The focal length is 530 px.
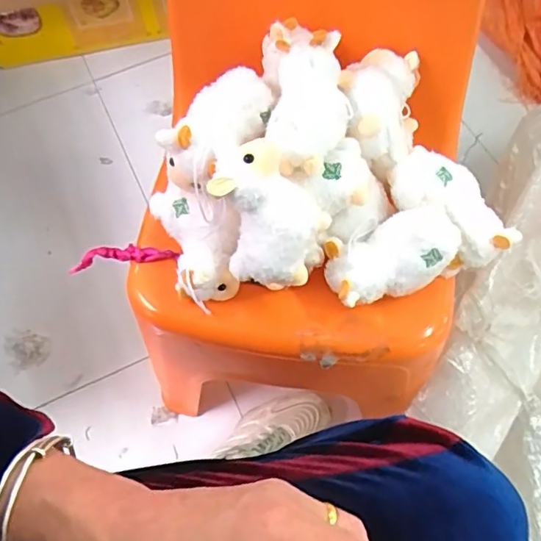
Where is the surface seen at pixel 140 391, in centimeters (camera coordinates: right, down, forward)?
(-19.7, 18.4, 81.3)

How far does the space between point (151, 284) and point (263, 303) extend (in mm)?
118

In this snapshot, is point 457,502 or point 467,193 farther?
point 467,193

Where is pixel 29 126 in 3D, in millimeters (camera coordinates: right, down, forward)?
(-470, -281, 1043)

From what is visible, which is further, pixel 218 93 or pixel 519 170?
pixel 519 170

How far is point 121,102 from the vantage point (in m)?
1.058

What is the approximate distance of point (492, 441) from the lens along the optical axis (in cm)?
56.9

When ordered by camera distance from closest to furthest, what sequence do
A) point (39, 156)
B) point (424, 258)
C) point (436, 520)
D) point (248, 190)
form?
1. point (436, 520)
2. point (248, 190)
3. point (424, 258)
4. point (39, 156)

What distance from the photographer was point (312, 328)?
49.6 centimetres

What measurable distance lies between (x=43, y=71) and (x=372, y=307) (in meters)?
0.926

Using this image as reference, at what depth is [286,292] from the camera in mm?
519

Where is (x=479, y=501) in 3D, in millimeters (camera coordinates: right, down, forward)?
(124, 138, 318)

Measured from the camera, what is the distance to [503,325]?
1.924 feet

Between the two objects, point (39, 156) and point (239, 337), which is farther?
point (39, 156)

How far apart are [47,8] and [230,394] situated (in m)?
0.783

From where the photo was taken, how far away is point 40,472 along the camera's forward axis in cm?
28.1

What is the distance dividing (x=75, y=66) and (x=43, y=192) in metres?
0.278

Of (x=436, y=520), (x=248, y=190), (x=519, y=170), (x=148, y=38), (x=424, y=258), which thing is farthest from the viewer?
(x=148, y=38)

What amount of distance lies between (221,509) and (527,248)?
0.489 meters

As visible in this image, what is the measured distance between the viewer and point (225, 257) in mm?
482

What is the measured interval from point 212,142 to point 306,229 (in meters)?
0.109

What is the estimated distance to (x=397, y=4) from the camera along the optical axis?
27.44 inches

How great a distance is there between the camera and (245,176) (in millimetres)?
409
